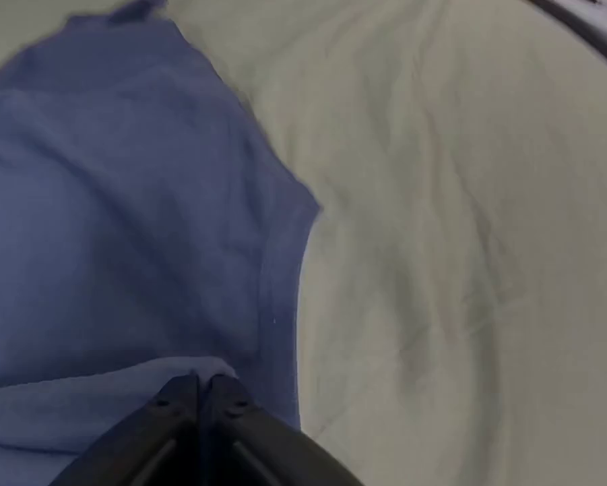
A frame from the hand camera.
Where along the depth axis is the point at x=394, y=38, counting from the camera?
a) 27 cm
b) 56 cm
c) 114 cm
d) 13 cm
a
How far does the point at x=116, y=93 lie from the point of view of this shot?
a) 46 cm
b) 22 cm
c) 95 cm
d) 196 cm
b
Which has the larger depth value, the point at x=225, y=174 or the point at x=248, y=292?
a) the point at x=225, y=174
b) the point at x=248, y=292
a
Distance from camera: which is greater, the point at x=239, y=408 or the point at x=495, y=204?
a) the point at x=495, y=204
b) the point at x=239, y=408
a
Tell me the distance from the viewpoint to the point at x=292, y=228.
a) 9 cm
b) 18 cm
b
